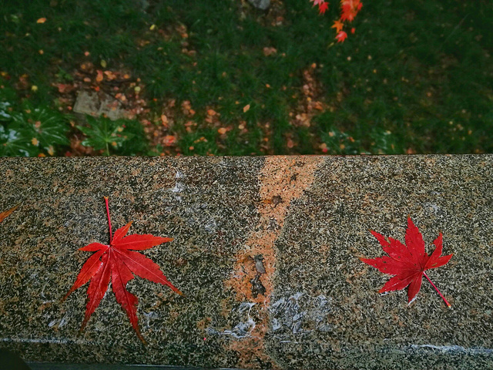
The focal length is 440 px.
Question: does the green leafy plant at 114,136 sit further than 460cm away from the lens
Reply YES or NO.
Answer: NO.

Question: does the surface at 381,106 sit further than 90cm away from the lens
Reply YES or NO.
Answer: YES.

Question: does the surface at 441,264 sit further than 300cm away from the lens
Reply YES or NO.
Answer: NO.

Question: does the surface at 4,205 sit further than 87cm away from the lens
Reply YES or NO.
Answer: YES.

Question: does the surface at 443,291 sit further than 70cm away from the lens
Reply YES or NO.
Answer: YES.

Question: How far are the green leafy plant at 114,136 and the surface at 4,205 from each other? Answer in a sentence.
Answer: The actual distance between the green leafy plant at 114,136 and the surface at 4,205 is close to 0.654m.

